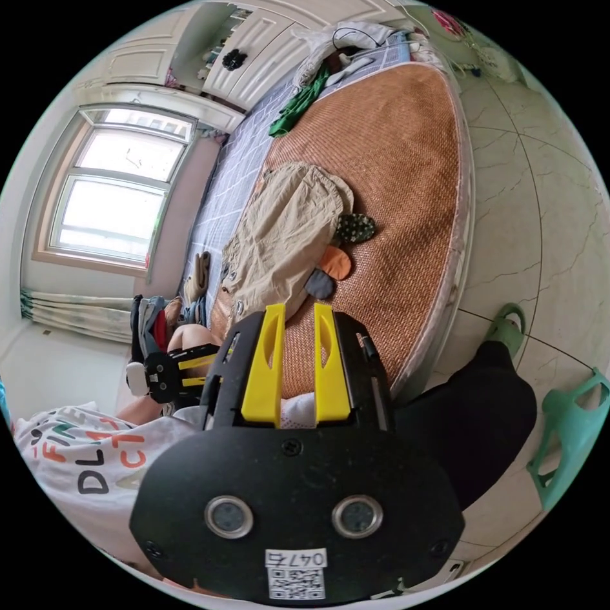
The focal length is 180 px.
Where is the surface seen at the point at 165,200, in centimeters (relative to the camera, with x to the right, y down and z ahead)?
(-188.7, -143.1, 180.2)

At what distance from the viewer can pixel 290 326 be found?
0.39 m

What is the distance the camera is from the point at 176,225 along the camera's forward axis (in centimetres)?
199.0

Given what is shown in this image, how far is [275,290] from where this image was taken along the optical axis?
399 millimetres

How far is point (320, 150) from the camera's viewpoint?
0.44 metres

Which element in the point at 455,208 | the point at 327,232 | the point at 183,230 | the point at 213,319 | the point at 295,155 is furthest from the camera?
the point at 183,230

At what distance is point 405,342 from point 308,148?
65.4cm

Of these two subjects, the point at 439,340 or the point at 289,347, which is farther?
the point at 289,347

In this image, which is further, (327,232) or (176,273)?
(176,273)

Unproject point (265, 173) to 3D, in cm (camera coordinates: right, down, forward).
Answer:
(-18.1, -60.5, 70.2)

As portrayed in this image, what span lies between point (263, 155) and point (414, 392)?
1.18 metres

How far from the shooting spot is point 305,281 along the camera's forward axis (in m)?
0.36

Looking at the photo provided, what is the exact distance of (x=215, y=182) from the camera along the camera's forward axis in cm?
180.4

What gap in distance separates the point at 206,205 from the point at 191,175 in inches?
27.61

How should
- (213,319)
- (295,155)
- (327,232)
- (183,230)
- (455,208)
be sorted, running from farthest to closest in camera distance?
(183,230) > (213,319) > (295,155) > (327,232) > (455,208)

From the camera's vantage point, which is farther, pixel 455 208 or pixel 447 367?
pixel 447 367

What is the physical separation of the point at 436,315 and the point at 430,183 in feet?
0.69

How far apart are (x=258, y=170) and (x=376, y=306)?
940mm

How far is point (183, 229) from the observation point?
2.06m

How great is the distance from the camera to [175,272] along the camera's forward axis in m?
2.17

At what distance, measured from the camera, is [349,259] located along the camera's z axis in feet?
1.01

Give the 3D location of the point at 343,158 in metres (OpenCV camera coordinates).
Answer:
(0.096, -0.366, 0.364)

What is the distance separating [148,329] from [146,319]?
0.06 meters
